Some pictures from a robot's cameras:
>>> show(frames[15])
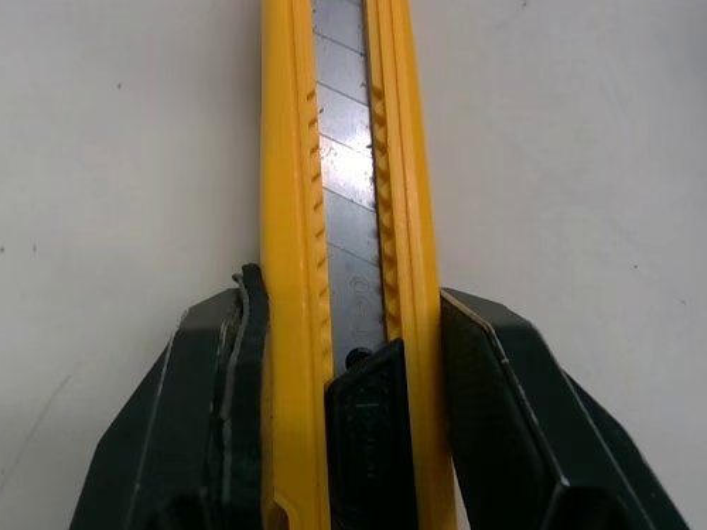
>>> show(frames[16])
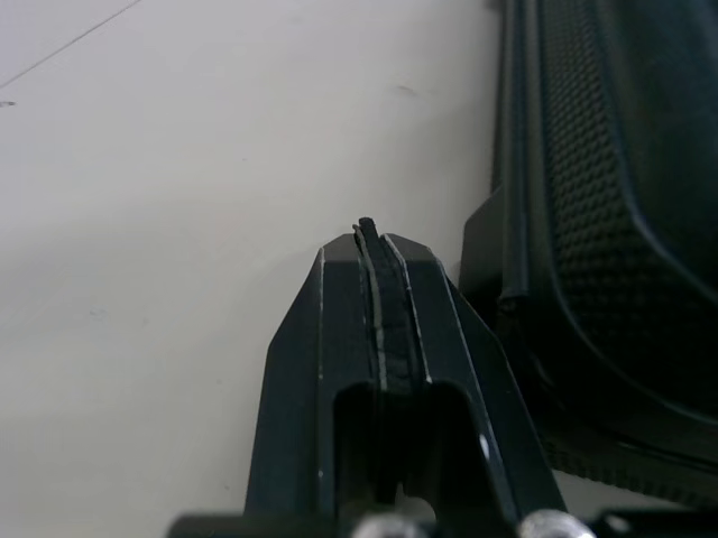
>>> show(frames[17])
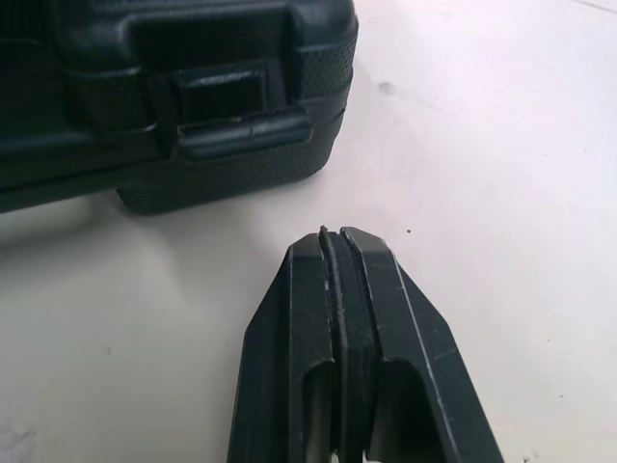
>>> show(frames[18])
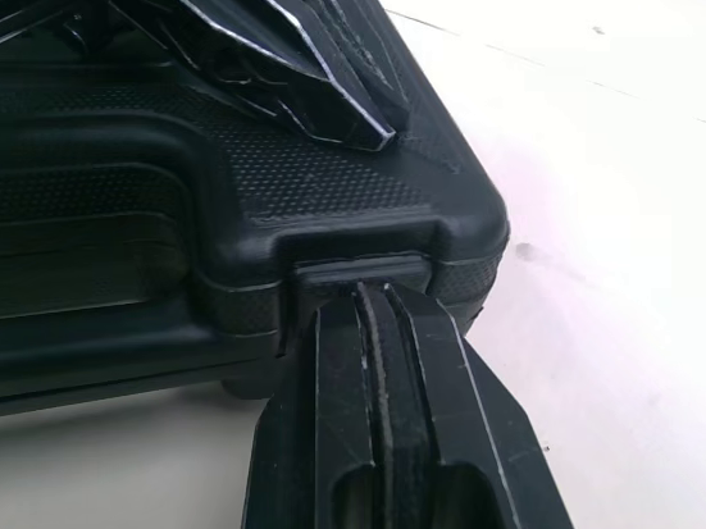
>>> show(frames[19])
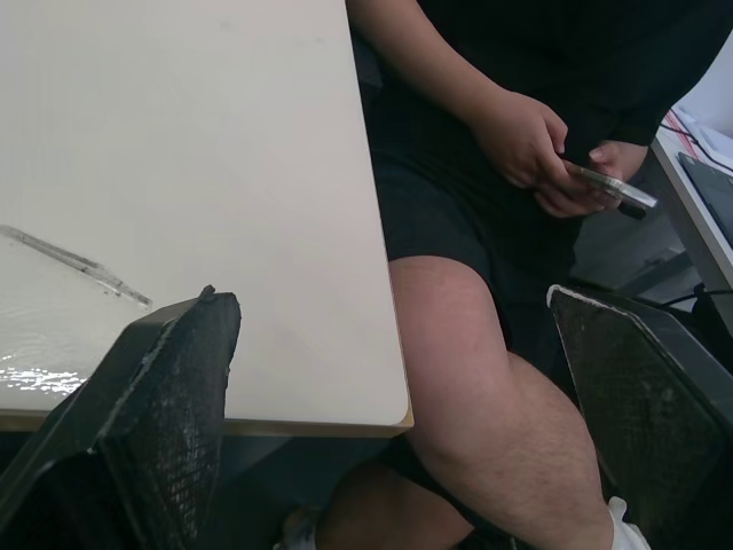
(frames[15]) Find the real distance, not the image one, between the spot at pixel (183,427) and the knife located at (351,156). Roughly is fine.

Approximately 6 centimetres.

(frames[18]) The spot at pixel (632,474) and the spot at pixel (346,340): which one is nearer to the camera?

The spot at pixel (346,340), it seems.

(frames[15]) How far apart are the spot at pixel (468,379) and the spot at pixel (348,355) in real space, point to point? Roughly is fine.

Approximately 2 centimetres.

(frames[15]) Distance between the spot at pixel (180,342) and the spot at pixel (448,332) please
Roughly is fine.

4 centimetres

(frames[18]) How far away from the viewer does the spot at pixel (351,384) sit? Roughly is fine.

Approximately 6 centimetres.

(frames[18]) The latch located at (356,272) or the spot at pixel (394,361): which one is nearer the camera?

Closer: the spot at pixel (394,361)

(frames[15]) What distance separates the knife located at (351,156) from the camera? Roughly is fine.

10 centimetres from the camera.

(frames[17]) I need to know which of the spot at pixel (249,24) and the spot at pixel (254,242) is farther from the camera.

The spot at pixel (254,242), it's more distant.

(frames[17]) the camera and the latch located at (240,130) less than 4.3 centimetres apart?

No

